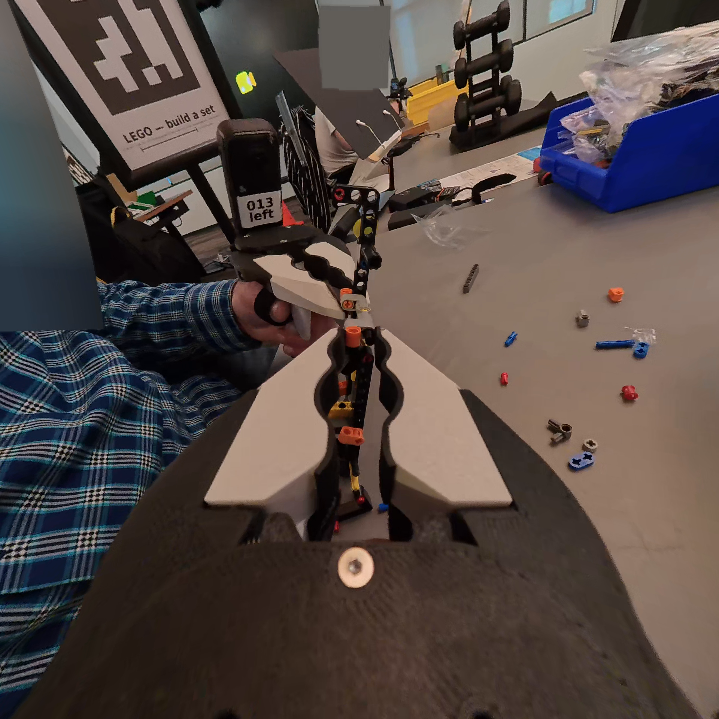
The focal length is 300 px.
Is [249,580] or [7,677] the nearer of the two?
[249,580]

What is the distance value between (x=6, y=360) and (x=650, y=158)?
0.605 m

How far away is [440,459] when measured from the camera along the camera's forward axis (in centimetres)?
7.2

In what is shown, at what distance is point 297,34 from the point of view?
2680 mm

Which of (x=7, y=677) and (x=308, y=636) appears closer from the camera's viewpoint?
(x=308, y=636)

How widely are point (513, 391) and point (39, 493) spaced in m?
0.294

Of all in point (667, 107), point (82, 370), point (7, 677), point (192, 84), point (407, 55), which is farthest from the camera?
point (407, 55)

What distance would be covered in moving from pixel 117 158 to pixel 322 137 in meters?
1.899

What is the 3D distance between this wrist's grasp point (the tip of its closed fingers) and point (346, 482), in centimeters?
11.7

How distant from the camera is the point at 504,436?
0.079m

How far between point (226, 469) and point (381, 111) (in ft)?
3.835

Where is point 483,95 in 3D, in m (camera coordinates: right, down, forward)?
(0.378, -0.807, 0.922)

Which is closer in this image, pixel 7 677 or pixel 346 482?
pixel 7 677

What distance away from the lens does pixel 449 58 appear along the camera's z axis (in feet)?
12.332

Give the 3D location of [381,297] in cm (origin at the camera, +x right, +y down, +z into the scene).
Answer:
(3.1, -8.7, 42.2)

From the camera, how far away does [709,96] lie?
30.4 centimetres

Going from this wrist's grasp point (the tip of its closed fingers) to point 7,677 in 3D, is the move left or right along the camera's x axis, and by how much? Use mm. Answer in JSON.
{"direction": "left", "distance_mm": 137}

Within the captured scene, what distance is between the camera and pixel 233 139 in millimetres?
220

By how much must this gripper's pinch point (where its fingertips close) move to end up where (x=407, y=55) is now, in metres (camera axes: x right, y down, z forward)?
(0.600, -3.812, 3.642)

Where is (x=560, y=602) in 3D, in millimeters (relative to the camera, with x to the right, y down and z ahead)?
(31, 37, 46)

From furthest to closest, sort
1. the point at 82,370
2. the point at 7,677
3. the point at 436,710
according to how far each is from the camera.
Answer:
the point at 82,370 > the point at 7,677 > the point at 436,710

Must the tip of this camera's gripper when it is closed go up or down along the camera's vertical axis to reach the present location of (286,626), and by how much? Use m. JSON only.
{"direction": "down", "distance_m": 0.053}

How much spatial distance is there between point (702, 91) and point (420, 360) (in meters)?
0.505

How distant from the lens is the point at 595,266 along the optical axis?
0.329 metres

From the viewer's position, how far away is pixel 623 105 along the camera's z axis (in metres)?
0.382

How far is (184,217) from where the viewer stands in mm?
4545

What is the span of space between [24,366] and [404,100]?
7.874 ft
